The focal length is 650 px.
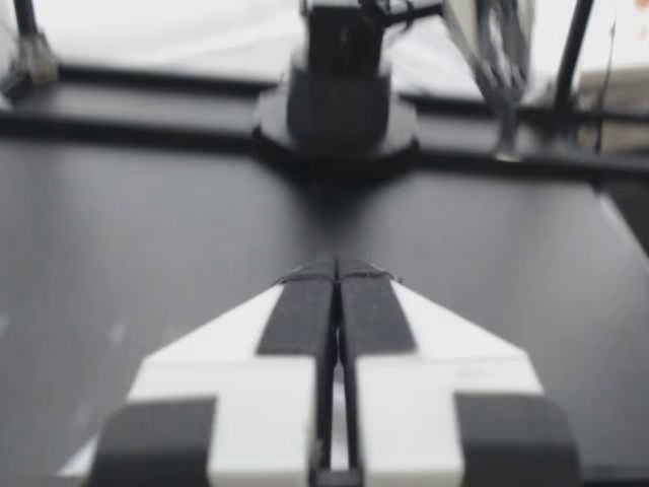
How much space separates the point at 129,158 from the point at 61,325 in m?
0.268

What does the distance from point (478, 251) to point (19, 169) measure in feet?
1.553

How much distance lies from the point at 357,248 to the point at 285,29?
61.3cm

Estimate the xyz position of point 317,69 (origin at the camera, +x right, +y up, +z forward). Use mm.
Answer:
(-29, 183, 694)

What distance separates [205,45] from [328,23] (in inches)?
16.39

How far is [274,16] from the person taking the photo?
111.2 centimetres

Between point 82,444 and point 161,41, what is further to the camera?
point 161,41

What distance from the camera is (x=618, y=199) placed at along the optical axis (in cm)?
71.8

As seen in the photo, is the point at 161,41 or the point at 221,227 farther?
the point at 161,41

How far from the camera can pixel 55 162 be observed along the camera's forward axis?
26.98 inches

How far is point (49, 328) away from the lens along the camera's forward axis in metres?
0.484

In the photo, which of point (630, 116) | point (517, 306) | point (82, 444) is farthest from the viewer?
point (630, 116)

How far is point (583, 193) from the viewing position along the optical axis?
2.358 ft

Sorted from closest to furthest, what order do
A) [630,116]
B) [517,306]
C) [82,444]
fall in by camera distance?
[82,444] → [517,306] → [630,116]

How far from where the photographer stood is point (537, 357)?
0.498m

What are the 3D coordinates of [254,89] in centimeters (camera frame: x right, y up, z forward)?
(-12.4, 20.5, 88.1)

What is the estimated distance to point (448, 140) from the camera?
0.802 m

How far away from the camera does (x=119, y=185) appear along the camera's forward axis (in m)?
0.658

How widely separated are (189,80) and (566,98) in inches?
20.24

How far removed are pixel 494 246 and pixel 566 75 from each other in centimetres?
37.2

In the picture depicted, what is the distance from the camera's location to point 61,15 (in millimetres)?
1033

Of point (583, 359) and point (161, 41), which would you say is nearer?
point (583, 359)

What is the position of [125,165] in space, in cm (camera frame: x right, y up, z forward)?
(-23.5, 8.0, 69.2)
